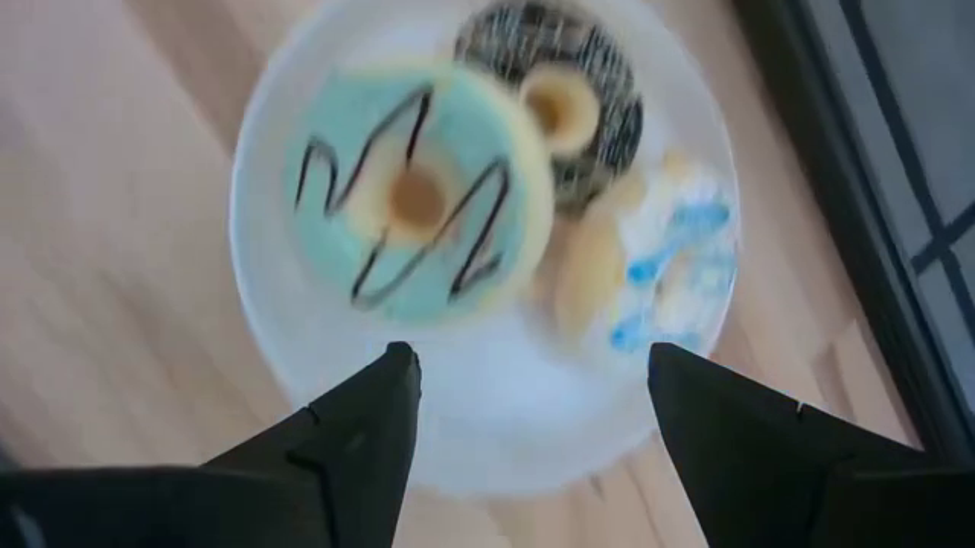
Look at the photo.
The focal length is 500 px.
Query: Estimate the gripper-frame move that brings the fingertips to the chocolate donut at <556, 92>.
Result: Right 1.2 centimetres; up 5.6 centimetres; forward 8.7 centimetres.
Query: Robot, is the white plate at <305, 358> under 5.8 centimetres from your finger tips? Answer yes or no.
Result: No.
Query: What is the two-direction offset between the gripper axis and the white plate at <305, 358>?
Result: Left 7.0 centimetres; down 2.5 centimetres.
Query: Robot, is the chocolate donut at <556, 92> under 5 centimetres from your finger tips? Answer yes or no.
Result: No.
